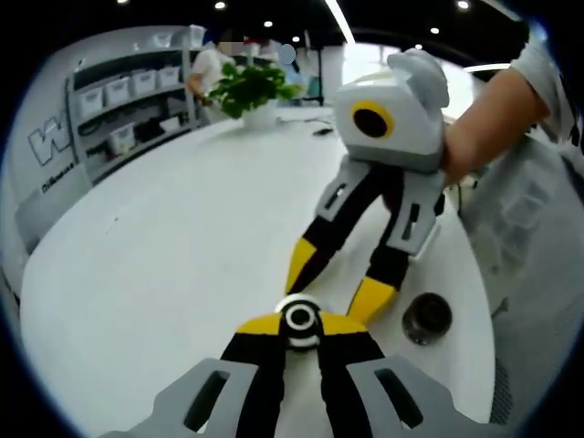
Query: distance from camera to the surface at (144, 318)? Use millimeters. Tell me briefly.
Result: 126 mm or so.
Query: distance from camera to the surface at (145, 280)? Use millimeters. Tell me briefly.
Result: 161 mm or so.
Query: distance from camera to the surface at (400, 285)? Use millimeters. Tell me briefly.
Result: 105 mm or so.
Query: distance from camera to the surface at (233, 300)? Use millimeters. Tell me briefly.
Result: 152 mm or so.
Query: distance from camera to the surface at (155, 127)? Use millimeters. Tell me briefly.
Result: 1609 mm or so.
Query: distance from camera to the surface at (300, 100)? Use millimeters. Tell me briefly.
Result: 1779 mm or so.
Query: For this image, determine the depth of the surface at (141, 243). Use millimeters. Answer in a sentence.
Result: I'd estimate 208 mm.
